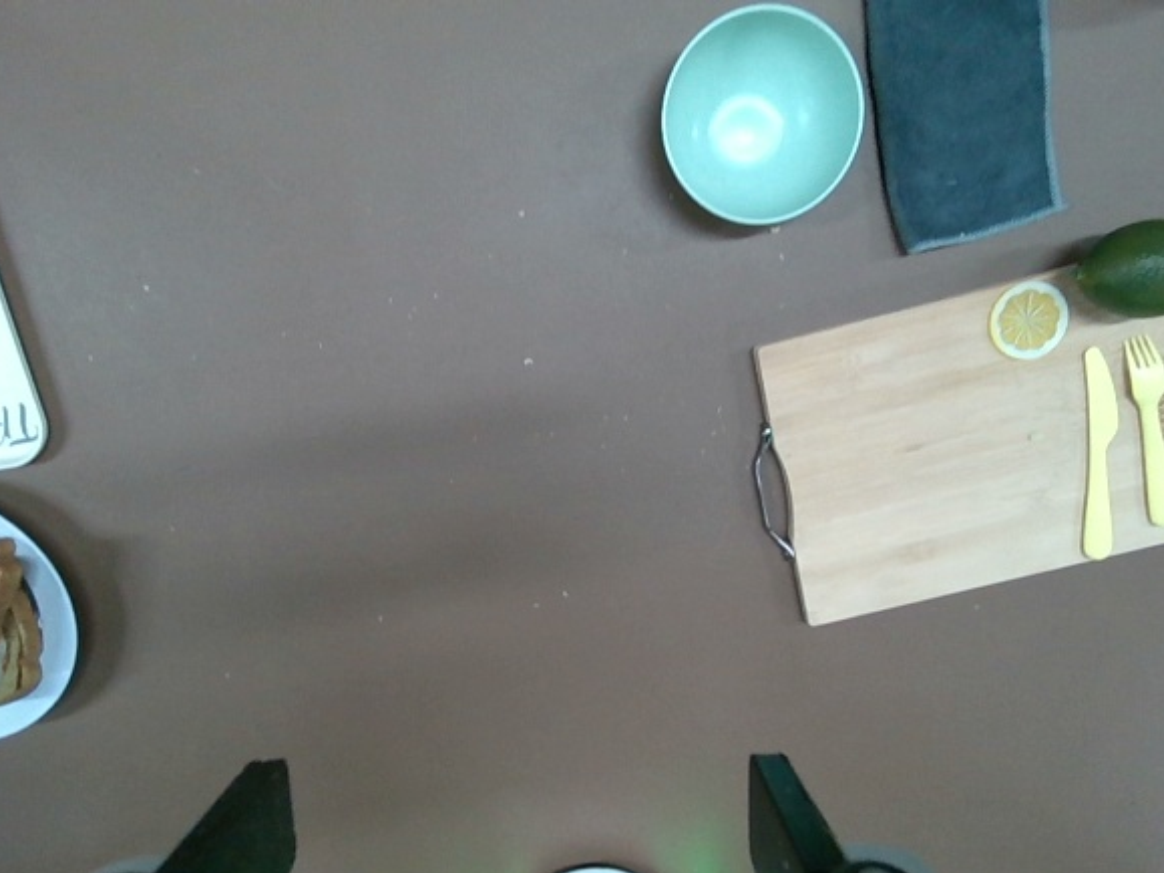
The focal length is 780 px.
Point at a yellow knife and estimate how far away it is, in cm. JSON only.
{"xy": [1102, 403], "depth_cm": 60.3}
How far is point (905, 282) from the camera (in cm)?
58.4
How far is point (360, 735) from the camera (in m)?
0.683
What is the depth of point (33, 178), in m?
0.559
